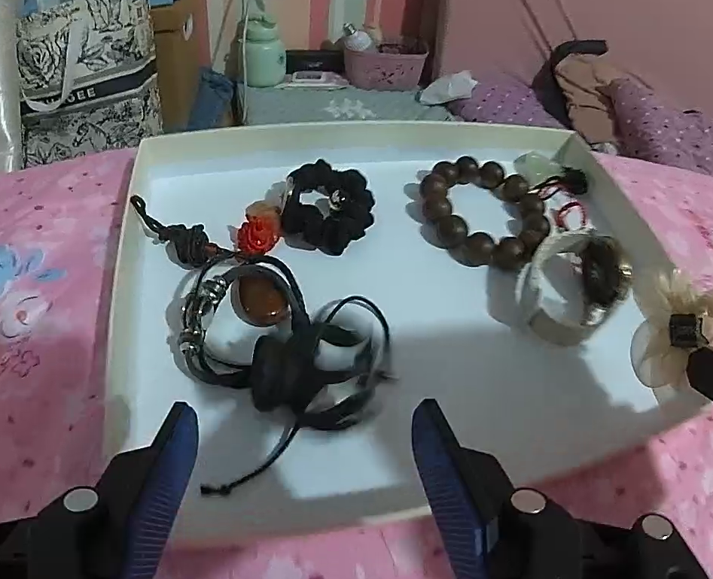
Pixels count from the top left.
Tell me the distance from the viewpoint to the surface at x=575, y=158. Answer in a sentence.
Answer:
The surface at x=575, y=158 is at a depth of 0.339 m.
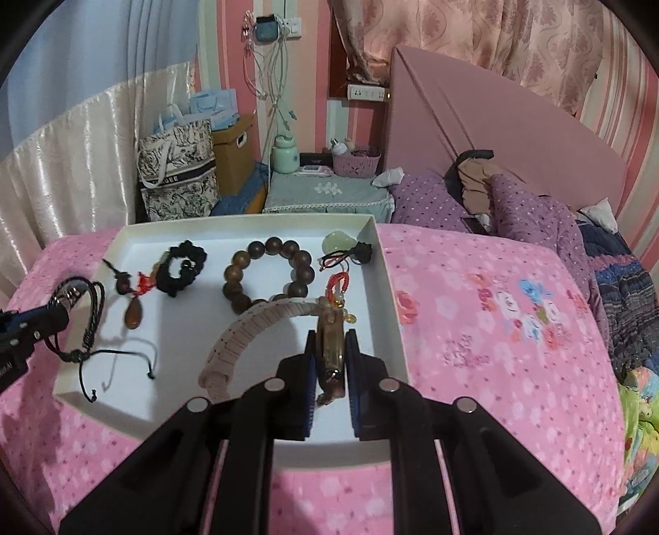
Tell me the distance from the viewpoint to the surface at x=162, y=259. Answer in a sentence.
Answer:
The surface at x=162, y=259 is at a depth of 0.240 m.
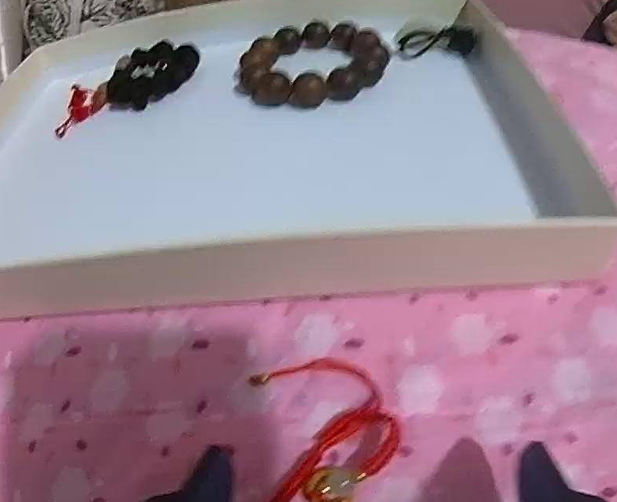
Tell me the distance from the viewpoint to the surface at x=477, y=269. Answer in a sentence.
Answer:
The surface at x=477, y=269 is at a depth of 0.159 m.
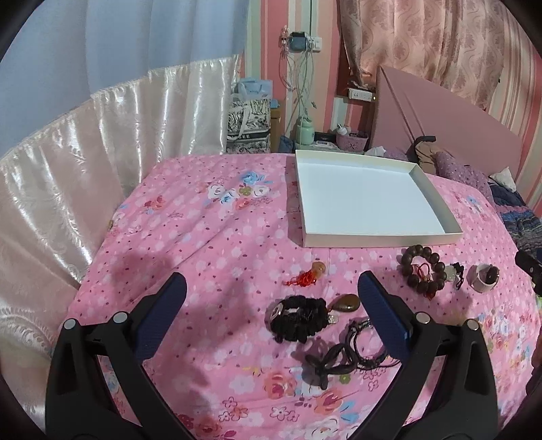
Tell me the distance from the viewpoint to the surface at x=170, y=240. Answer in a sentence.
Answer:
The surface at x=170, y=240 is at a depth of 0.298 m.
